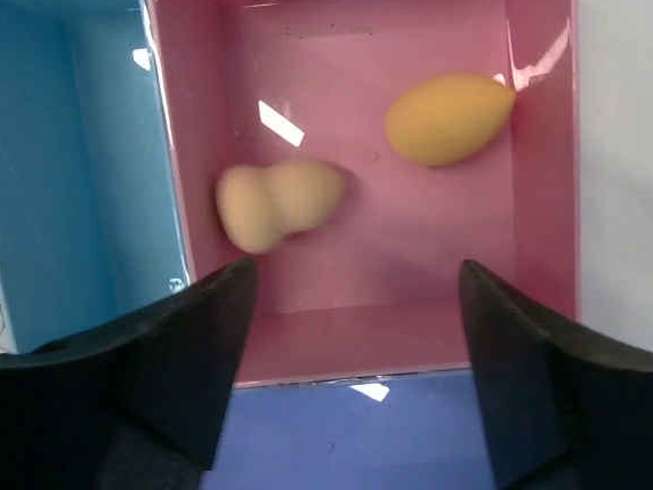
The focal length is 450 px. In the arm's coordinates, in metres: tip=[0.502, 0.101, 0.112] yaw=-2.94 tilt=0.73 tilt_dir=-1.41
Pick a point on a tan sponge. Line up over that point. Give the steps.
Tan sponge: at (277, 206)
Where the gripper would land: (357, 226)
Gap right in the picture: about -0.035 m
Gap up in the picture: about 0.014 m
Picture right, in the arm's axes = (cos(yaw), sin(yaw)) = (cos(-2.94), sin(-2.94)) = (-0.980, -0.200)
Picture up, in the arm's axes = (-sin(yaw), cos(yaw)) = (0.200, -0.980)
Move = gap right * picture right + gap up * picture up = -0.035 * (-0.980, -0.200) + 0.014 * (0.200, -0.980) = (0.037, -0.007) m
New position = tip + move = (0.502, 0.101) + (0.037, -0.007) = (0.539, 0.094) m
Length of the move = sqrt(0.037^2 + (-0.007)^2) = 0.038 m
Already lined up (within 0.02 m)? 0.038 >= 0.02, so no
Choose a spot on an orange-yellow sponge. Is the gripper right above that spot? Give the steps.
Orange-yellow sponge: at (448, 119)
Where the gripper would land: (357, 226)
Gap right in the picture: about 0.037 m
Gap up in the picture: about 0.053 m
Picture right, in the arm's axes = (cos(yaw), sin(yaw)) = (cos(-2.94), sin(-2.94)) = (-0.980, -0.200)
Picture up, in the arm's axes = (-sin(yaw), cos(yaw)) = (0.200, -0.980)
Move = gap right * picture right + gap up * picture up = 0.037 * (-0.980, -0.200) + 0.053 * (0.200, -0.980) = (-0.026, -0.059) m
New position = tip + move = (0.502, 0.101) + (-0.026, -0.059) = (0.476, 0.042) m
Length of the move = sqrt((-0.026)^2 + (-0.059)^2) = 0.064 m
Lined up (within 0.02 m)? 0.064 >= 0.02, so no
